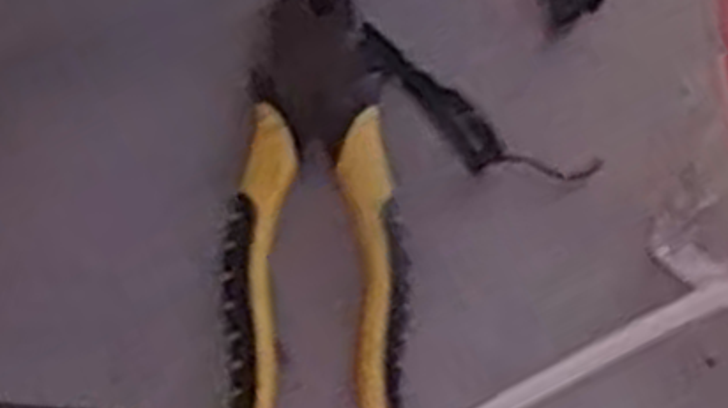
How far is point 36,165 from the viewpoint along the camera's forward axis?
47.0 cm

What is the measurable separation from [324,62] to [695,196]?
0.14 metres

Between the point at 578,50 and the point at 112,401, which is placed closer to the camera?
the point at 112,401

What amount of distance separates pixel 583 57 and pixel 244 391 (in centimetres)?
17.4

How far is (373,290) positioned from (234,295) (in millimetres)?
46

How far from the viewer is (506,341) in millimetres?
452

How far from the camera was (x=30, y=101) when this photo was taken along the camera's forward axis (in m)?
0.47

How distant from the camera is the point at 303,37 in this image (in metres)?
0.46

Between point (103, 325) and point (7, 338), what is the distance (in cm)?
3.2

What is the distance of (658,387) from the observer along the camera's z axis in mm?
463

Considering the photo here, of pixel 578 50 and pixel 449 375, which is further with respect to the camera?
pixel 578 50

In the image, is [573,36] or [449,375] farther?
[573,36]

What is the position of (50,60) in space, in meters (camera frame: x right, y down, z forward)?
(-0.111, -0.051, 0.478)

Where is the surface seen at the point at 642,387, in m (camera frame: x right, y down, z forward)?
(0.094, 0.062, 0.463)

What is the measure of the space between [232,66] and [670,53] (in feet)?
0.51

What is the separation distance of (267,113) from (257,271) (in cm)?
5.4

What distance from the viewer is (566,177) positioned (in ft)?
1.57

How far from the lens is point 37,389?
448 millimetres

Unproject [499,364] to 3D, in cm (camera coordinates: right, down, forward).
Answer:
(4.4, 5.3, 44.7)

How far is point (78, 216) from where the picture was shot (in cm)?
46.5

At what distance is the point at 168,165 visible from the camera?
46.9cm
